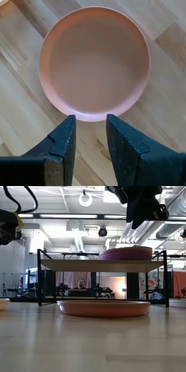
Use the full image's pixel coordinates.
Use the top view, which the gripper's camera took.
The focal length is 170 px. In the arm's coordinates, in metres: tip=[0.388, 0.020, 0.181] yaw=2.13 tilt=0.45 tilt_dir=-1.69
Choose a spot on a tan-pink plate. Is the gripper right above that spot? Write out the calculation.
Tan-pink plate: at (95, 61)
Going straight down, the gripper lands at: (120, 95)
Gap right in the image ≈ -0.043 m
Gap up in the image ≈ 0.058 m
Image right, in the arm's axes = (cos(yaw), sin(yaw)) = (cos(2.13), sin(2.13)) = (-0.531, 0.848)
Image up, in the arm's axes = (-sin(yaw), cos(yaw)) = (-0.848, -0.531)
Move = gap right × image right + gap up × image up = -0.043 × (-0.531, 0.848) + 0.058 × (-0.848, -0.531) = (-0.026, -0.067) m
Target = tip + move = (0.388, 0.020) + (-0.026, -0.067) = (0.362, -0.047) m
Distance to move = √((-0.026)² + (-0.067)²) = 0.072 m
Lined up (within 0.02 m)? 0.072 ≥ 0.02, so no
